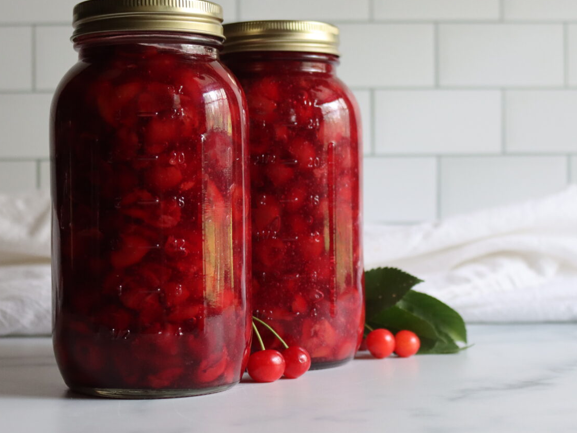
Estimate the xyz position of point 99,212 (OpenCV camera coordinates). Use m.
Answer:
(-0.13, 0.00, 0.55)

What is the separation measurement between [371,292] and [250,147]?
0.23m

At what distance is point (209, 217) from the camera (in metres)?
0.57

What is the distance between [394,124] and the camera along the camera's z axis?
1.38 meters

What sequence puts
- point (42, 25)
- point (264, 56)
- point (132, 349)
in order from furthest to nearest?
point (42, 25) → point (264, 56) → point (132, 349)

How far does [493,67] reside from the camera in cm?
139

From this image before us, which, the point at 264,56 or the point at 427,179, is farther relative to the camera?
the point at 427,179

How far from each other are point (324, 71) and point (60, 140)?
0.25 m

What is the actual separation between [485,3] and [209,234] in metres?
0.98

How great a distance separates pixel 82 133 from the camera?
21.6 inches

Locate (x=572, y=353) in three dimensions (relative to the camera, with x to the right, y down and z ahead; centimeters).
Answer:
(28, 13, 81)

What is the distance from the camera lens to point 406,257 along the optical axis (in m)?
1.06

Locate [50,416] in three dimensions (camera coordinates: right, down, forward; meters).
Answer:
(-0.16, 0.13, 0.53)

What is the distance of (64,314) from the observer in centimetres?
57

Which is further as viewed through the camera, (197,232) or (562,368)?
(562,368)

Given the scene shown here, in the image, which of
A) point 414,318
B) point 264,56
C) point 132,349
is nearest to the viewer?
point 132,349

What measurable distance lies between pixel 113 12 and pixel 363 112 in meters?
0.86

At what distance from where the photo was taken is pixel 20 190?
1.34 metres

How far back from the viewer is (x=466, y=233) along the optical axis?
107 cm

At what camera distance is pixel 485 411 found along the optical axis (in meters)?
0.56

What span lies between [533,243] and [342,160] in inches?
18.4

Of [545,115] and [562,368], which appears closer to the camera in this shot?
[562,368]

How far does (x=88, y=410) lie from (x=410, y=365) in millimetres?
313
